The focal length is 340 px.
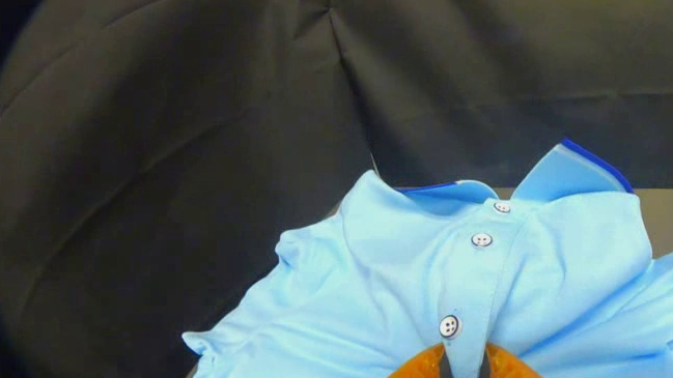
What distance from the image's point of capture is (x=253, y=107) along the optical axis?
0.706 meters

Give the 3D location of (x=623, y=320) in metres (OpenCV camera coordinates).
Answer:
(0.112, 0.064, 0.092)

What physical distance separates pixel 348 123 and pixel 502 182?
0.407 m

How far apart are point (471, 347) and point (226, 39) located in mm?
754

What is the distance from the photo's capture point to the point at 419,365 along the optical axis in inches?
4.38

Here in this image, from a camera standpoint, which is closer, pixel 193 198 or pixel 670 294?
pixel 670 294

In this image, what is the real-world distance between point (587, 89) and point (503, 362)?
68.6 cm

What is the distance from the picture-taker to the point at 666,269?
0.098 m

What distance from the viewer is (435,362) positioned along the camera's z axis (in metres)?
0.111

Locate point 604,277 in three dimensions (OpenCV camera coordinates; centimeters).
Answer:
(11.4, 4.5, 11.0)

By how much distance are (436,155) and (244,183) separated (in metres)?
0.456

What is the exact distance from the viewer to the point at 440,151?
78.6cm

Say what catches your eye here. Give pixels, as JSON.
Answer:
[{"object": "light blue polo shirt", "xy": [559, 291]}]

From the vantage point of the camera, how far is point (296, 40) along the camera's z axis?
0.711 m

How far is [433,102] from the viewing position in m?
0.728

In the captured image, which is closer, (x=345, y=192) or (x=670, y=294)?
(x=670, y=294)

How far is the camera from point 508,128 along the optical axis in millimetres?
673

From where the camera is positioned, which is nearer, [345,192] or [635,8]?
[635,8]
